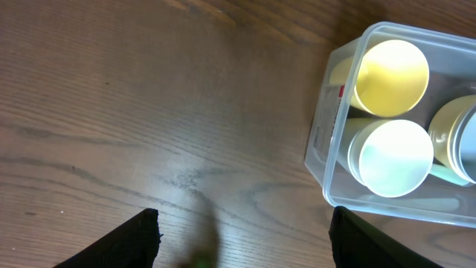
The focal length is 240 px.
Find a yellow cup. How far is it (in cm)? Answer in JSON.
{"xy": [394, 71], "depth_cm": 27.0}
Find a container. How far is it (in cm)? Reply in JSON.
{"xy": [448, 49], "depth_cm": 24.2}
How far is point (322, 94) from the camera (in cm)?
31.7
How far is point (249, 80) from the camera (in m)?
0.315
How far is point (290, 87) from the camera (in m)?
0.320
